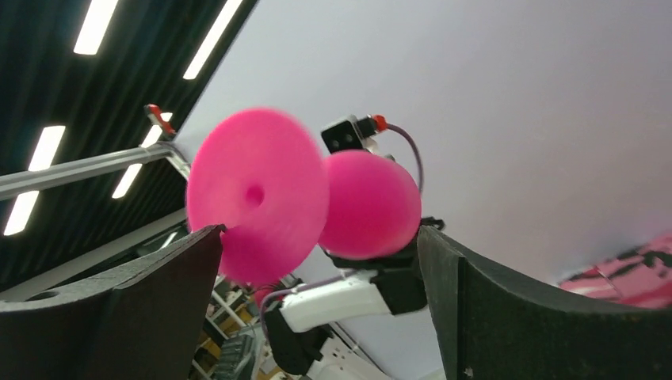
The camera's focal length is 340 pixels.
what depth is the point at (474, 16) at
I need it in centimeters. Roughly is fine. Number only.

60

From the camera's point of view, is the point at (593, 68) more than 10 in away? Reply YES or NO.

YES

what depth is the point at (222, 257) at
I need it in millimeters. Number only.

159

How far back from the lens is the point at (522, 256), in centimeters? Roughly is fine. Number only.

70

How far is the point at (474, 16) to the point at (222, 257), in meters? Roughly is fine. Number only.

0.64

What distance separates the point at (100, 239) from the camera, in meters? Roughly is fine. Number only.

3.95

